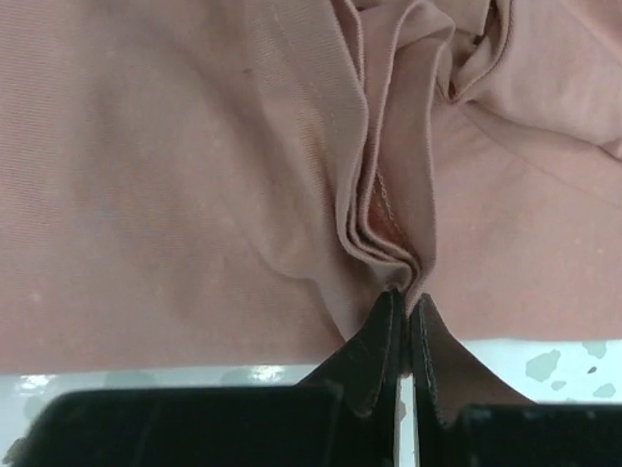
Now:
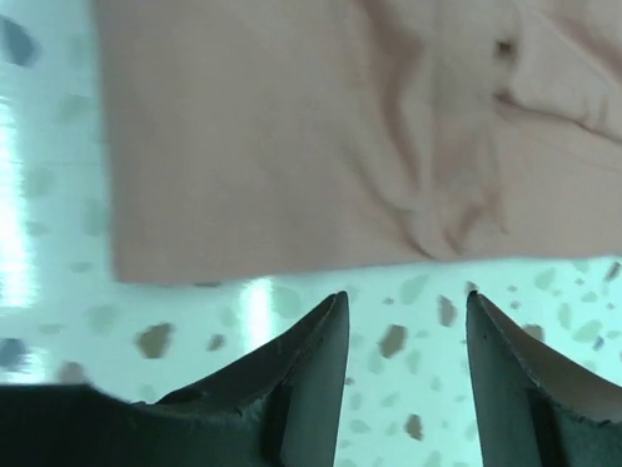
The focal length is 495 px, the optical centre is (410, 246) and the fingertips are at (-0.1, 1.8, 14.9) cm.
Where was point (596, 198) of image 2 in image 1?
out of view
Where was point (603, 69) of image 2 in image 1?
out of view
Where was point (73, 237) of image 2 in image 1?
out of view
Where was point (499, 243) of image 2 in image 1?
[477, 316]
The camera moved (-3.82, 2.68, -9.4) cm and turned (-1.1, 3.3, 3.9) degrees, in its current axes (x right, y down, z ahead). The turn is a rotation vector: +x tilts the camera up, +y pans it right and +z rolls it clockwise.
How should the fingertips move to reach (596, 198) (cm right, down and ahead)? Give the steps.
In image 1: out of view, so can't triangulate
Estimated depth ≈ 32.9 cm
Right of the camera = (x - centre x) * depth / focal length = (596 - 410) * 32.9 / 495 = 12.4 cm
Down from the camera = (y - centre y) * depth / focal length = (198 - 246) * 32.9 / 495 = -3.2 cm
Offset = (right, down, depth) - fingertips = (12.4, -3.2, 32.9) - (-0.1, 1.8, 14.9) = (12.5, -5.0, 18.0) cm
If I closed now, would that point be between the fingertips? no
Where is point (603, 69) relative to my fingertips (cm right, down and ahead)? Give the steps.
In image 1: out of view, so can't triangulate
Estimated depth ≈ 30.1 cm
Right of the camera ≈ 11.9 cm
Down from the camera ≈ -10.9 cm
Offset = (right, down, depth) - fingertips = (11.9, -10.9, 30.1) - (-0.1, 1.8, 14.9) = (12.0, -12.7, 15.2) cm
If I closed now, would that point be between the fingertips? no
